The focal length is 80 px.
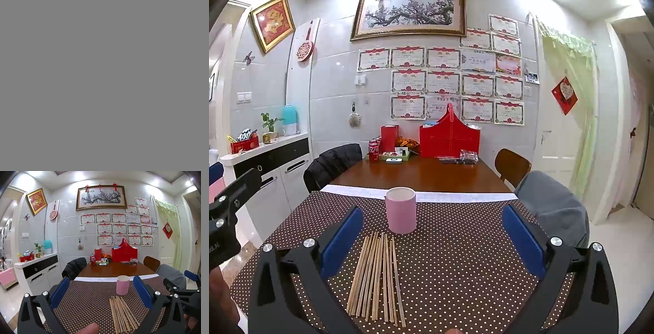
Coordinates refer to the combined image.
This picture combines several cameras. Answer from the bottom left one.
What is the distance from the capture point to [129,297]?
399 millimetres

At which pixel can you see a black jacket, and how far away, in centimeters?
(74, 267), 89.5 centimeters

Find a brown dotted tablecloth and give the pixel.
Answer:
(87, 302)

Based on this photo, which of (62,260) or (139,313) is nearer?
(139,313)

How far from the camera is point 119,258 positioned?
3.857 feet

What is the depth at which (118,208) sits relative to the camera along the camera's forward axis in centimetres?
120.9

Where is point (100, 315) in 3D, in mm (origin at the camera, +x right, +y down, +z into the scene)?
(-1, 288, 287)

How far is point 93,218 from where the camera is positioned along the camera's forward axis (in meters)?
1.272

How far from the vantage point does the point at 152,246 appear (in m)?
1.288

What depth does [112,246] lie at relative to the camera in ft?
4.403

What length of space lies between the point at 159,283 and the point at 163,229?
4.927 ft

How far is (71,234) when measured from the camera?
1.345m

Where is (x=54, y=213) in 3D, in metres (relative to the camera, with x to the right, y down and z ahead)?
(-0.951, -0.856, 1.199)

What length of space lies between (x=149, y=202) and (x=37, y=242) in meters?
2.394

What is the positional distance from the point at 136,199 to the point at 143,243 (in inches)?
35.97

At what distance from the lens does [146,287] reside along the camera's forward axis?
0.076 m

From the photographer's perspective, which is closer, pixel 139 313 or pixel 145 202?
pixel 139 313

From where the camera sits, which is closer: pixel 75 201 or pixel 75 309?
pixel 75 309

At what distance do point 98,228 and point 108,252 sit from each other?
47.9 centimetres

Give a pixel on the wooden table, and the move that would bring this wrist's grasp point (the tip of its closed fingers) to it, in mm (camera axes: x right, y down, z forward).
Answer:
(113, 268), offset (144, 132, 773)

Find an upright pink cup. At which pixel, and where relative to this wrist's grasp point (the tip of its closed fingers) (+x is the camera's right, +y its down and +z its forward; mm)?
[122,285], offset (128, 143, 285)

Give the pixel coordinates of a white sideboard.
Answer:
(37, 269)
